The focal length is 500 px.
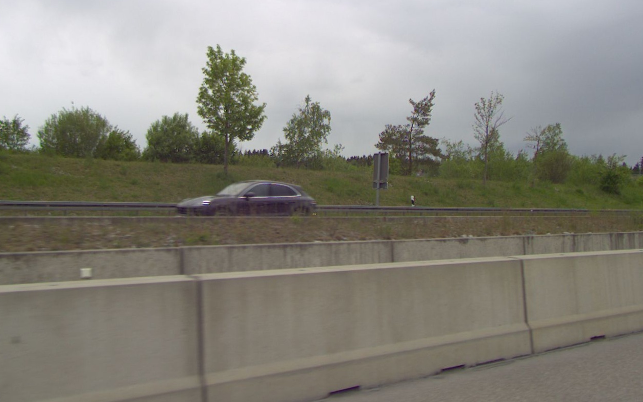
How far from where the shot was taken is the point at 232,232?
7.37 meters

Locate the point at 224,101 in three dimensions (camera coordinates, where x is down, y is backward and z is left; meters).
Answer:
(-5.21, -27.05, 5.33)

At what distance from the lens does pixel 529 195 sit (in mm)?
46681

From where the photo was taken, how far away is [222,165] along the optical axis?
31.2m

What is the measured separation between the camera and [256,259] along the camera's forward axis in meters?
6.48

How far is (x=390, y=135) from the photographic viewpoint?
4790 cm

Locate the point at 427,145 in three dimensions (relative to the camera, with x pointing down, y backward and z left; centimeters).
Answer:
(-488, -4779, -954)

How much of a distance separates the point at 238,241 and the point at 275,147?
33716mm

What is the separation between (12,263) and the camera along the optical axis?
15.4 feet

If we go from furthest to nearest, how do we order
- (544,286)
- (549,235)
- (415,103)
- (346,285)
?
1. (415,103)
2. (549,235)
3. (544,286)
4. (346,285)

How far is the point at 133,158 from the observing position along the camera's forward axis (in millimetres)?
30738

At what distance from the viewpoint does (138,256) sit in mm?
5538

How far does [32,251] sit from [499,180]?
4914cm

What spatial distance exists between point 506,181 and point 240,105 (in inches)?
1272

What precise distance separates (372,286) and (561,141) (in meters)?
73.6

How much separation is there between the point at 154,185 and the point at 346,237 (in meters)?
19.8

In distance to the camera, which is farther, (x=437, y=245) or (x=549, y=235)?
(x=549, y=235)

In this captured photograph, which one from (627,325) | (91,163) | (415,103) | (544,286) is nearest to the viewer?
(544,286)

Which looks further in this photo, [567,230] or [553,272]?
[567,230]

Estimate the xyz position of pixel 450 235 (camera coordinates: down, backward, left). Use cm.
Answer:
(62, -975, -236)

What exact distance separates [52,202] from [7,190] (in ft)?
7.11

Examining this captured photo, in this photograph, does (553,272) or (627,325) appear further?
(627,325)

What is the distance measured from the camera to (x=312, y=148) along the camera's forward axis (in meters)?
39.6
